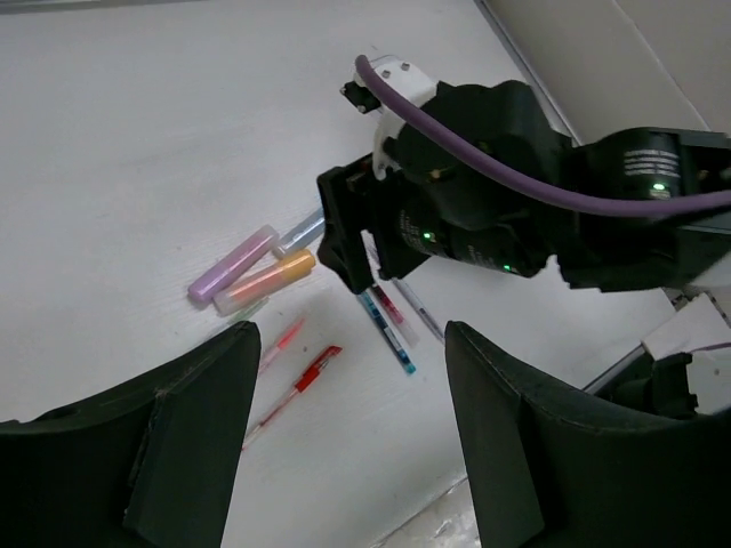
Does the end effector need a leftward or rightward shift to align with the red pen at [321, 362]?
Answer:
Left.
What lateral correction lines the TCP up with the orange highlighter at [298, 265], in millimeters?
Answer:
Left 71 mm.
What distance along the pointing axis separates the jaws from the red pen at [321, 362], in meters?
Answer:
0.152 m.
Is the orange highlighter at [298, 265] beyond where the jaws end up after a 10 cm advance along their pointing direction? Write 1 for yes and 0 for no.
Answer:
1
